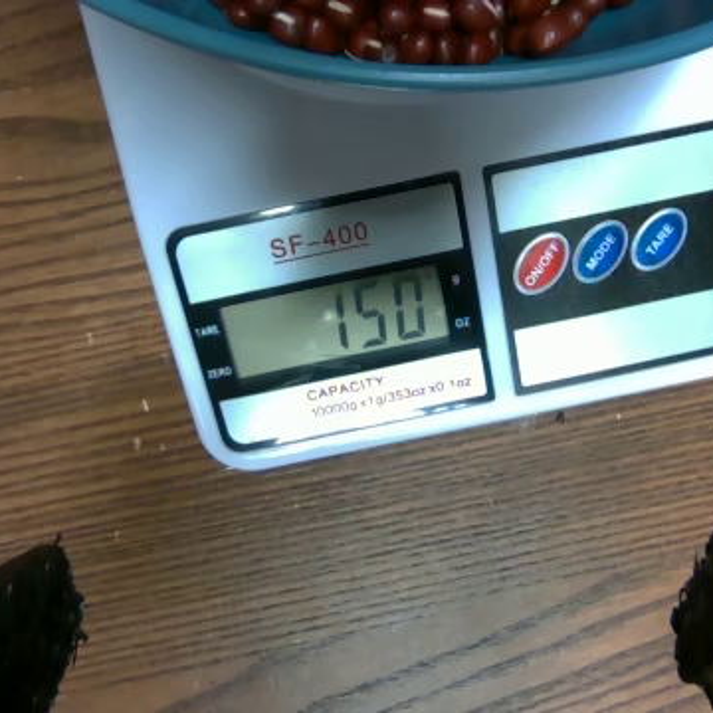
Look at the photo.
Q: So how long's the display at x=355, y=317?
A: 5 cm
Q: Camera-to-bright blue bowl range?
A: 7 cm
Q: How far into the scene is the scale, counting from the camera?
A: 15 cm
